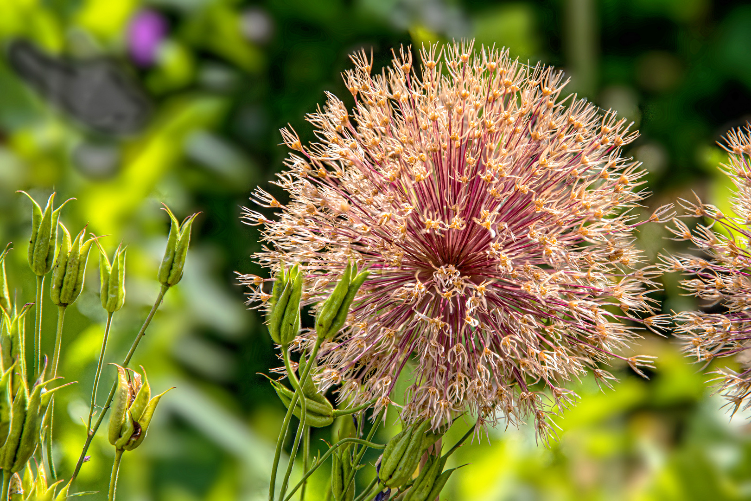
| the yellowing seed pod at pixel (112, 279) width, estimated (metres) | 0.007 |
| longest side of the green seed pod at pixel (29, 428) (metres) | 0.023 |
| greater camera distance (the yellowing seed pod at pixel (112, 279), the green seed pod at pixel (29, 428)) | yellowing seed pod |
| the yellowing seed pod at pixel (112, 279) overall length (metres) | 0.018 |
